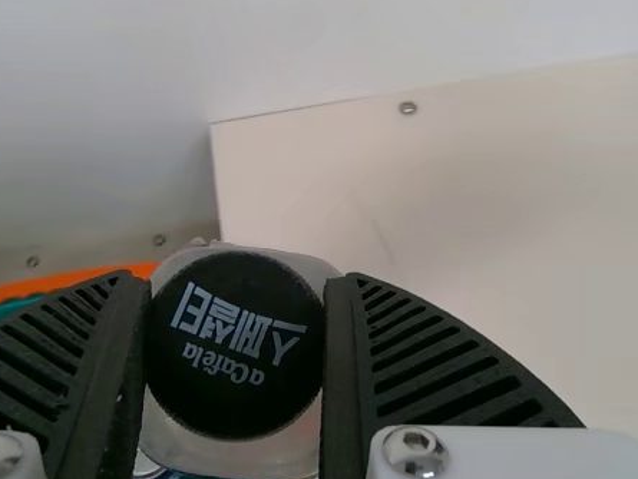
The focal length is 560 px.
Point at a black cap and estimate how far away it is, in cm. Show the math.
Pixel: (237, 321)
Endpoints: (230, 438), (239, 252)
Size in the image = sqrt((239 - 230)^2 + (438 - 252)^2) = 186 px
Real size: about 3.7 cm
Distance from the camera = focal length * real size / size in the image = 560 * 3.7 / 186 = 11.1 cm
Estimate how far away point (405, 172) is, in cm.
44.7
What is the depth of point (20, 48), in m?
0.39
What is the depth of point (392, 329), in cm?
10.3
